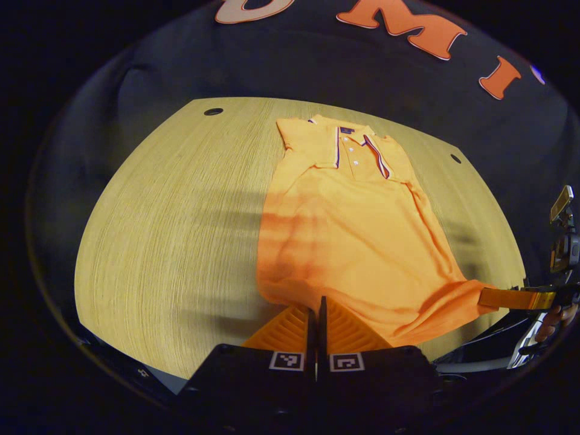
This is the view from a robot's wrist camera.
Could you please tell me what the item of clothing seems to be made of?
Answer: It seems to be made of a soft knitted fabric.
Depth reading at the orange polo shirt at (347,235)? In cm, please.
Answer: About 25.5 cm.
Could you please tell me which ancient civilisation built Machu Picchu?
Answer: The Inca
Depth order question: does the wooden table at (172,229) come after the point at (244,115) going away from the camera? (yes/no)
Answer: No.
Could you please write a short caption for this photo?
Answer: A gripper faces a bright garment laid out on a flat surface against a dark backdrop.
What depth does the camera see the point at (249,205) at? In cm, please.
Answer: The point at (249,205) sits about 27.2 cm away.
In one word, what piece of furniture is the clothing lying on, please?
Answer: Table
